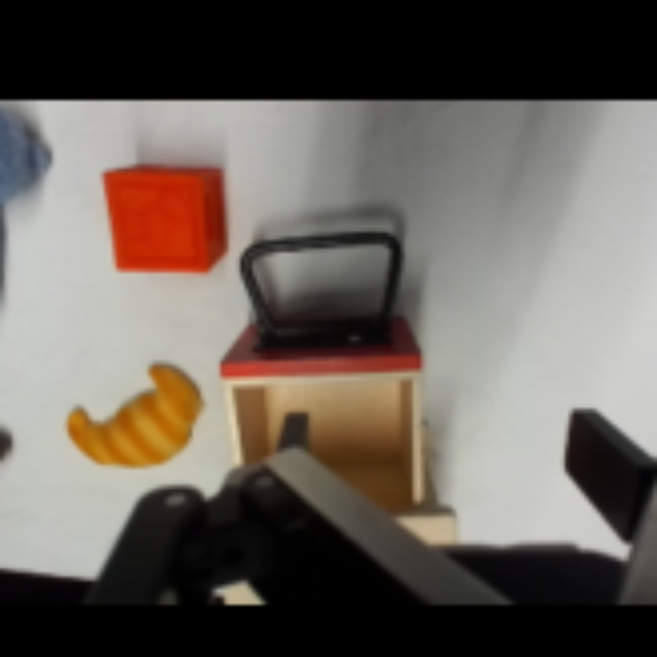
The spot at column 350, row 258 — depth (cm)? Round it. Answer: 34 centimetres
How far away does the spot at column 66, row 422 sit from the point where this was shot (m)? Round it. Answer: 0.39 metres
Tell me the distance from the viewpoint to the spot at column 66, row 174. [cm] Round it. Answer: 33 centimetres
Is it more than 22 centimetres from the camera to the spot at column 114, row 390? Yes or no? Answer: Yes
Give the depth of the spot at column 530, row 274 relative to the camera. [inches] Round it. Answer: 14 inches
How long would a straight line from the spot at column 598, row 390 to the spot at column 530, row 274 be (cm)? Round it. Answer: 12 centimetres
